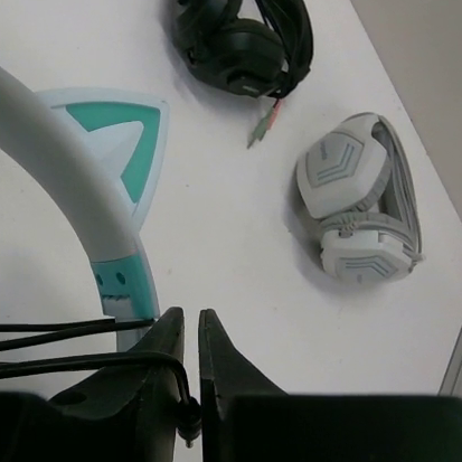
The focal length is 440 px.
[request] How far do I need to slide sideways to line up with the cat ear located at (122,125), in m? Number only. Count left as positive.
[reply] 0.02
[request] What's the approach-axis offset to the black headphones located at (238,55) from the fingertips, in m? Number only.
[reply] 0.30
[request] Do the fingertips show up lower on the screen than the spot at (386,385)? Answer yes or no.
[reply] No.
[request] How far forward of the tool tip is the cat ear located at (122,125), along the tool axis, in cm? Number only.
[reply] 5
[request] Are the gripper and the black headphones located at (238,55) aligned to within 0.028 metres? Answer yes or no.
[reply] No.
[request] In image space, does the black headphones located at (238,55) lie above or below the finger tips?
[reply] Above.
